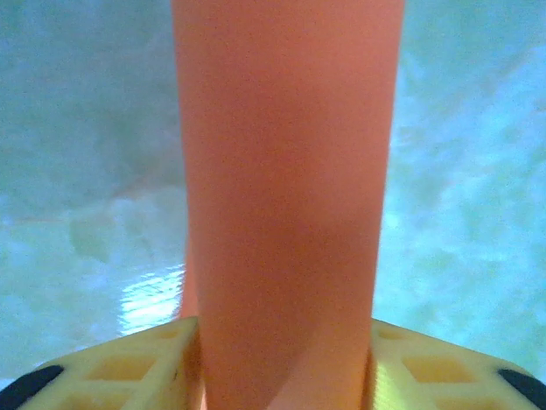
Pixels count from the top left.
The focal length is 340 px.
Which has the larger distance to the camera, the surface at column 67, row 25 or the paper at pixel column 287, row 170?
surface at column 67, row 25
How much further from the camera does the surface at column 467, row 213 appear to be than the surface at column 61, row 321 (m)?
0.041
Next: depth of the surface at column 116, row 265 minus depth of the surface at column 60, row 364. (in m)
0.074
